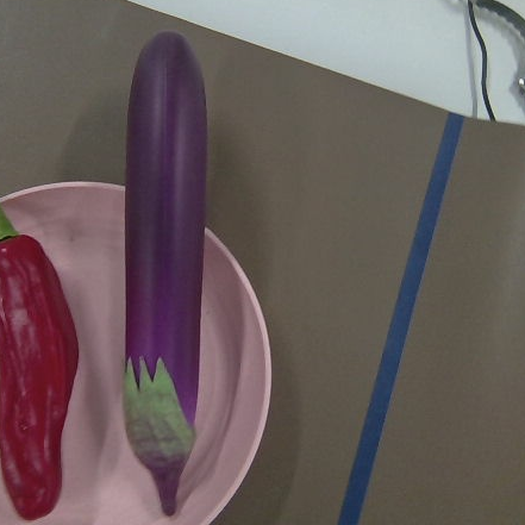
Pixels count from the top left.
Moving sideways, through which edge could the purple eggplant leave the frame only after the longer trip: left or right?

right

Which direction, right or left, should a viewer glance to move from the purple eggplant over to the red chili at (26,305) in this picture?

left

